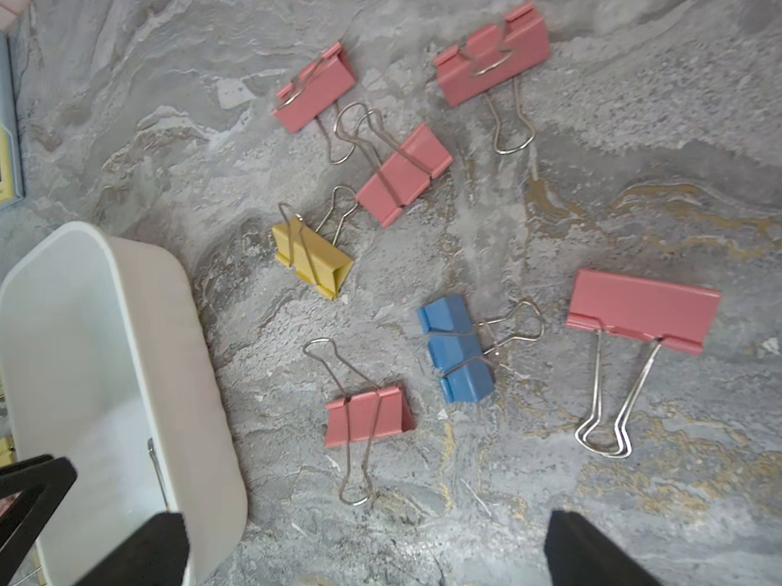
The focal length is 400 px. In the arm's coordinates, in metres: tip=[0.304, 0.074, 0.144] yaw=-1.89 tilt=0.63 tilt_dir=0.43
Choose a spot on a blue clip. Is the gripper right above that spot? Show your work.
Blue clip: at (446, 322)
Where the gripper would land: (482, 403)
Error right in the image ≈ -0.015 m
Error up in the image ≈ 0.041 m
Image right, in the arm's axes = (cos(yaw), sin(yaw)) = (cos(-1.89), sin(-1.89)) = (-0.314, -0.949)
Image up, in the arm's axes = (-sin(yaw), cos(yaw)) = (0.949, -0.314)
Move = error right · image right + error up · image up = -0.015 · (-0.314, -0.949) + 0.041 · (0.949, -0.314) = (0.044, 0.001) m
Target = tip + move = (0.304, 0.074) + (0.044, 0.001) = (0.348, 0.075) m
Length of the move = √(0.044² + 0.001²) = 0.044 m
Lined up (within 0.02 m)? 0.044 ≥ 0.02, so no
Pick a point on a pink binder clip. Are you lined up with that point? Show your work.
Pink binder clip: at (643, 309)
Where the gripper would land: (482, 403)
Error right in the image ≈ 0.070 m
Error up in the image ≈ 0.049 m
Image right, in the arm's axes = (cos(yaw), sin(yaw)) = (cos(-1.89), sin(-1.89)) = (-0.314, -0.949)
Image up, in the arm's axes = (-sin(yaw), cos(yaw)) = (0.949, -0.314)
Move = error right · image right + error up · image up = 0.070 · (-0.314, -0.949) + 0.049 · (0.949, -0.314) = (0.025, -0.082) m
Target = tip + move = (0.304, 0.074) + (0.025, -0.082) = (0.329, -0.008) m
Length of the move = √(0.025² + (-0.082)²) = 0.086 m
Lined up (within 0.02 m)? 0.086 ≥ 0.02, so no
